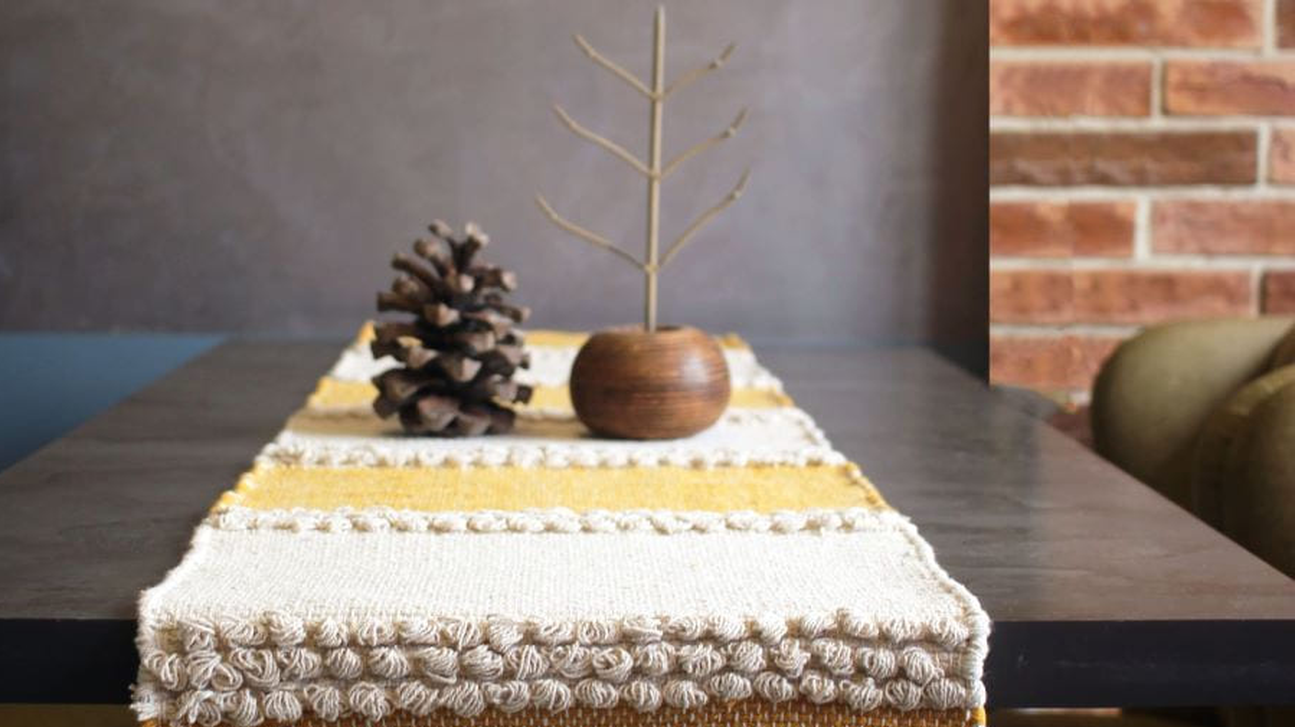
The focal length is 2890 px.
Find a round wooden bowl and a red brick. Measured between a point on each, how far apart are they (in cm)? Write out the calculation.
Round wooden bowl: pixel (650, 382), depth ~ 183.6 cm
Red brick: pixel (1122, 156), depth ~ 251.9 cm
Offset across the image ~ 51.1 cm
Depth offset = 251.9 - 183.6 = 68.3 cm
Distance = sqrt(offset across the image**2 + depth offset**2) = sqrt(51.1**2 + 68.3**2) = 85.3 cm
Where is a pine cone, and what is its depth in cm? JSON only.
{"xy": [451, 340], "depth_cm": 186.2}
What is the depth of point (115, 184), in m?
2.587
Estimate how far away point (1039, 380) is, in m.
2.572
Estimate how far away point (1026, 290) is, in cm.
256.0
